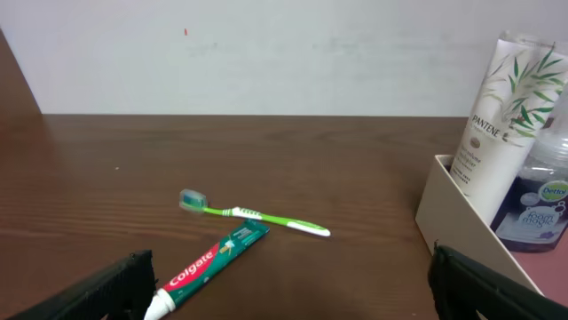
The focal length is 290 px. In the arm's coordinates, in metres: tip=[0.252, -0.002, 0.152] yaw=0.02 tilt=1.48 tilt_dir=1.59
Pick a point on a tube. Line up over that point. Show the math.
Tube: pixel (525, 79)
Where the gripper would land: below the image
Gap right in the image ≈ 0.175 m
Gap up in the image ≈ 0.146 m
Image right, in the arm's axes = (cos(yaw), sin(yaw)) = (cos(0.02), sin(0.02)) = (1.000, 0.020)
Image up, in the arm's axes = (-sin(yaw), cos(yaw)) = (-0.020, 1.000)
Move = gap right × image right + gap up × image up = 0.175 × (1.000, 0.020) + 0.146 × (-0.020, 1.000) = (0.172, 0.149) m
Target = tip + move = (0.252, -0.002) + (0.172, 0.149) = (0.424, 0.147) m
Length of the move = √(0.172² + 0.149²) = 0.228 m
Lined up before the move (within 0.02 m)? 0.228 ≥ 0.02, so no
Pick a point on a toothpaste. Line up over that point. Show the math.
Toothpaste: pixel (180, 288)
Where the gripper would land: below the image
Gap right in the image ≈ -0.089 m
Gap up in the image ≈ 0.093 m
Image right, in the arm's axes = (cos(yaw), sin(yaw)) = (cos(0.02), sin(0.02)) = (1.000, 0.020)
Image up, in the arm's axes = (-sin(yaw), cos(yaw)) = (-0.020, 1.000)
Move = gap right × image right + gap up × image up = -0.089 × (1.000, 0.020) + 0.093 × (-0.020, 1.000) = (-0.091, 0.091) m
Target = tip + move = (0.252, -0.002) + (-0.091, 0.091) = (0.161, 0.089) m
Length of the move = √((-0.091)² + 0.091²) = 0.129 m
Lined up before the move (within 0.02 m)? 0.129 ≥ 0.02, so no
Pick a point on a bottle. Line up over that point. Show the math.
Bottle: pixel (529, 223)
Where the gripper would land: below the image
Gap right in the image ≈ 0.244 m
Gap up in the image ≈ 0.146 m
Image right, in the arm's axes = (cos(yaw), sin(yaw)) = (cos(0.02), sin(0.02)) = (1.000, 0.020)
Image up, in the arm's axes = (-sin(yaw), cos(yaw)) = (-0.020, 1.000)
Move = gap right × image right + gap up × image up = 0.244 × (1.000, 0.020) + 0.146 × (-0.020, 1.000) = (0.241, 0.151) m
Target = tip + move = (0.252, -0.002) + (0.241, 0.151) = (0.493, 0.149) m
Length of the move = √(0.241² + 0.151²) = 0.284 m
Lined up before the move (within 0.02 m)? 0.284 ≥ 0.02, so no
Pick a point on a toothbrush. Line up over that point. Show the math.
Toothbrush: pixel (192, 199)
Where the gripper would land: below the image
Gap right in the image ≈ -0.113 m
Gap up in the image ≈ 0.215 m
Image right, in the arm's axes = (cos(yaw), sin(yaw)) = (cos(0.02), sin(0.02)) = (1.000, 0.020)
Image up, in the arm's axes = (-sin(yaw), cos(yaw)) = (-0.020, 1.000)
Move = gap right × image right + gap up × image up = -0.113 × (1.000, 0.020) + 0.215 × (-0.020, 1.000) = (-0.117, 0.213) m
Target = tip + move = (0.252, -0.002) + (-0.117, 0.213) = (0.135, 0.211) m
Length of the move = √((-0.117)² + 0.213²) = 0.243 m
Lined up before the move (within 0.02 m)? 0.243 ≥ 0.02, so no
